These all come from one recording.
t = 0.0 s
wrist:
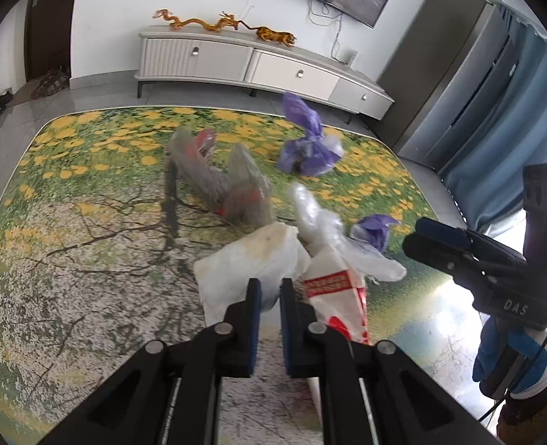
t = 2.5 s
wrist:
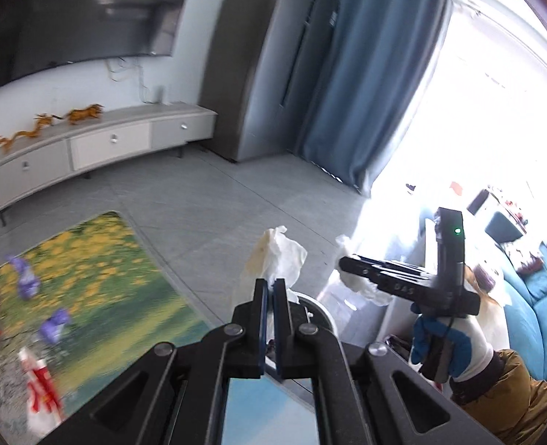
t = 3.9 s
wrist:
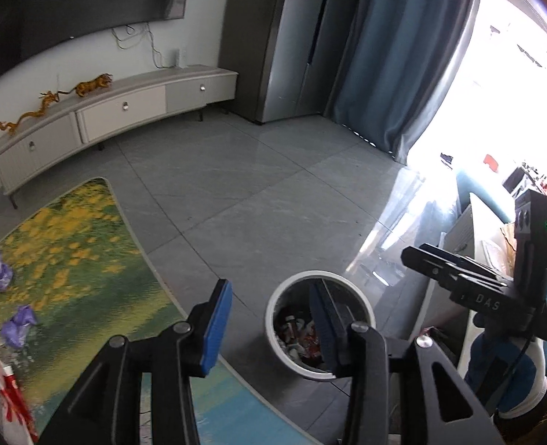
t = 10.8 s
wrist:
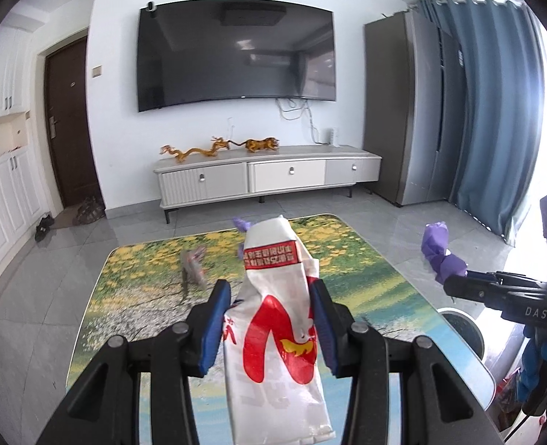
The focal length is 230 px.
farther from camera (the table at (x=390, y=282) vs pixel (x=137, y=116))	pixel (x=137, y=116)
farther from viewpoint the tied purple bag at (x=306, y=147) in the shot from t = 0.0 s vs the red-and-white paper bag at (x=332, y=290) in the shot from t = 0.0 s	the tied purple bag
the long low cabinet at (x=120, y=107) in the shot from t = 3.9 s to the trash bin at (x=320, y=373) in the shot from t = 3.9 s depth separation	62.8 cm
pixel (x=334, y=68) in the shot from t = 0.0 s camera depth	116.4 cm
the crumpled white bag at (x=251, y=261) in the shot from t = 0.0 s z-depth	13.2 cm
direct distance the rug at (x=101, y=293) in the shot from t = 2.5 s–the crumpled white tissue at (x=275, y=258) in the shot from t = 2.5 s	31.5 cm
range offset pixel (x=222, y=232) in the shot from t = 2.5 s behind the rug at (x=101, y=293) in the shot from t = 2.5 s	87.9 cm
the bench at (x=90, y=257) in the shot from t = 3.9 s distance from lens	21.7 cm
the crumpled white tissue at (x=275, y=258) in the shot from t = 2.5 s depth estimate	13.4 cm
